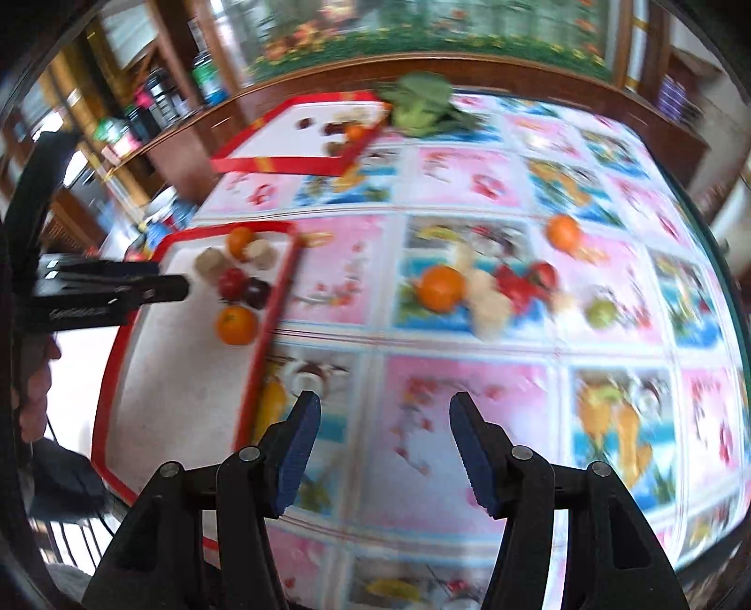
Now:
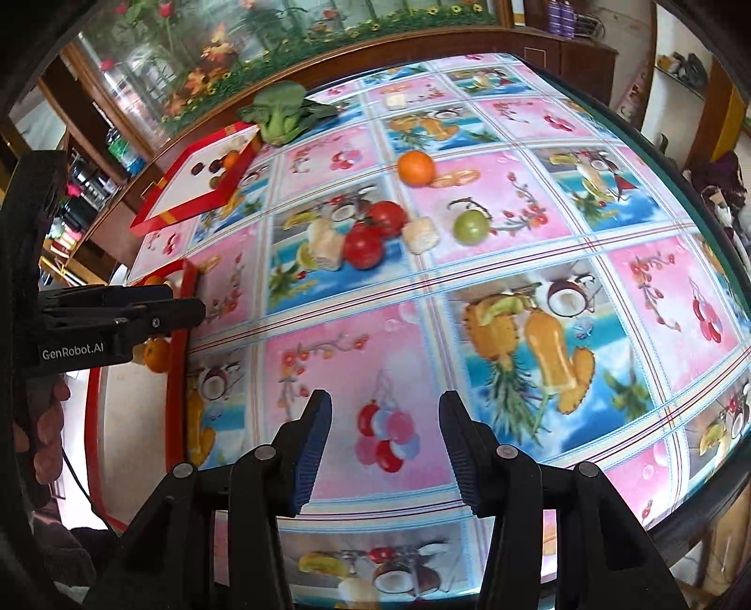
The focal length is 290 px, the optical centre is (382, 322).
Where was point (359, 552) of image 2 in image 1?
[439, 581]
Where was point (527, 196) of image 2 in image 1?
[639, 295]
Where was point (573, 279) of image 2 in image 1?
[654, 384]
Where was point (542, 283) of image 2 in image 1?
[636, 381]
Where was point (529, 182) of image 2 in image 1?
[642, 281]
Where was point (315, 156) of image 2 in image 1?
[454, 167]
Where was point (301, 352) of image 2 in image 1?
[429, 382]
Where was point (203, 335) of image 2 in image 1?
[298, 319]
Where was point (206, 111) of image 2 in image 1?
[306, 66]
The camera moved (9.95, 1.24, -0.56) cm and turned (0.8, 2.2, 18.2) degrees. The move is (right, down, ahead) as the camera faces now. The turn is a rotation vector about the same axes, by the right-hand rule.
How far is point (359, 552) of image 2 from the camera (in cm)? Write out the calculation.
In image 1: (439, 581)
Lens distortion: too large to triangulate
Estimated depth ≈ 13.8 cm
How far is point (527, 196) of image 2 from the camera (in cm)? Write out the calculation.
In image 1: (639, 295)
Lens distortion: too large to triangulate
Estimated depth ≈ 22.1 cm
